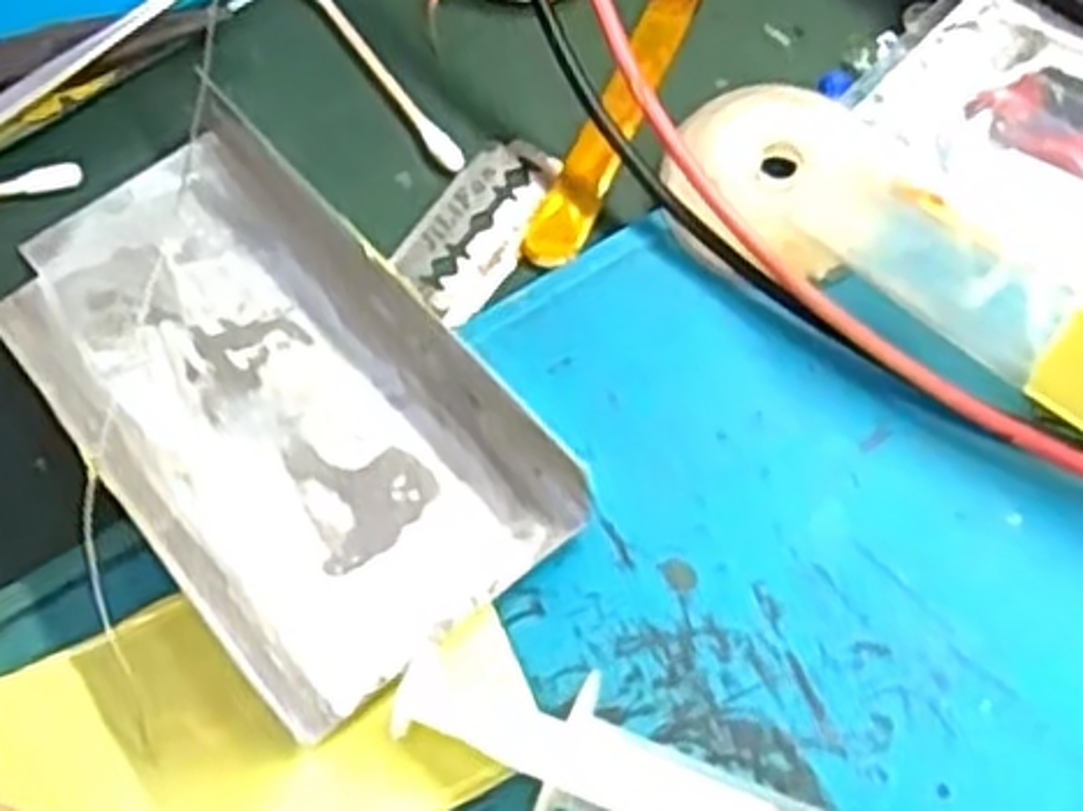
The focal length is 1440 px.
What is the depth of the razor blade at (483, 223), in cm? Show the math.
Endpoints: (544, 152), (423, 300)
True size ≈ 3.9 cm
Apparent size = √((544 − 423)² + (300 − 152)²) = 191 px
Distance from the camera = focal length × true size / apparent size = 1440 × 3.9 / 191 = 29.4 cm
